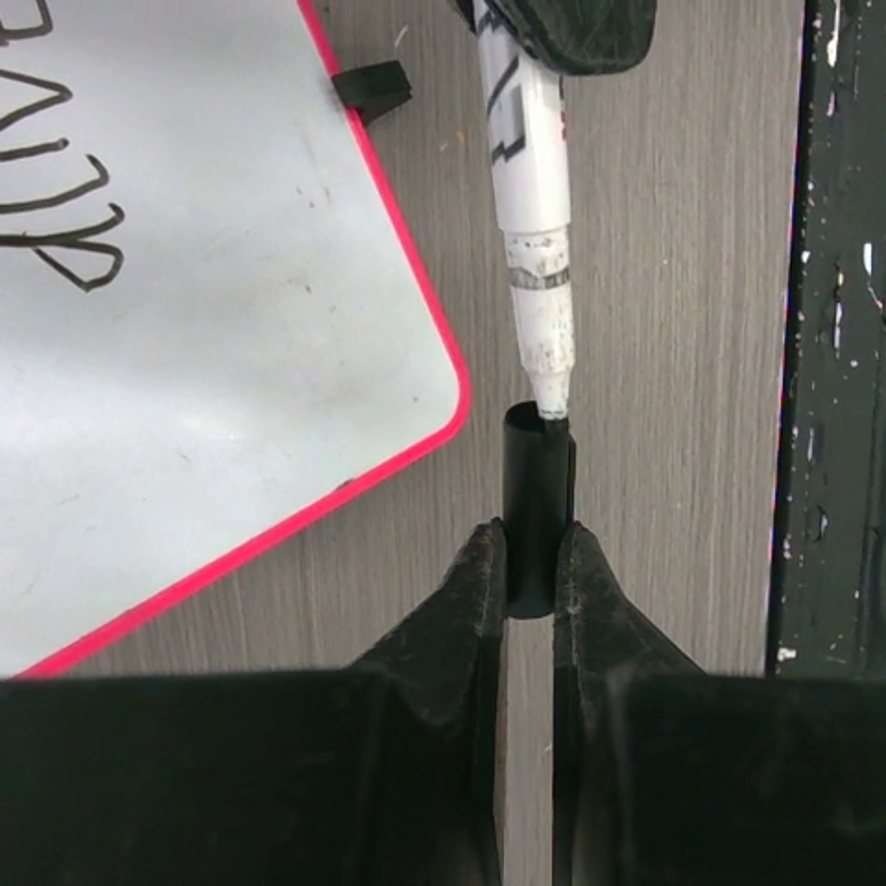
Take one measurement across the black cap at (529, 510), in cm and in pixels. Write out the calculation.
Physical span ≈ 1.2 cm
Endpoints: (502, 510), (573, 510)
Span in pixels = 573 - 502 = 71 px
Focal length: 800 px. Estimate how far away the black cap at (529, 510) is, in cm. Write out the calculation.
Distance from the camera = focal length × physical span / span in pixels = 800 × 1.2 / 71 = 13.5 cm
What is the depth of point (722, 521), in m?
0.389
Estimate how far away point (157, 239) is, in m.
0.258
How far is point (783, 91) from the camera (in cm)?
35.1
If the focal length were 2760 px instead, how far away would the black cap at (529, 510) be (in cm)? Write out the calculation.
Distance from the camera = focal length × physical span / span in pixels = 2760 × 1.2 / 71 = 46.6 cm
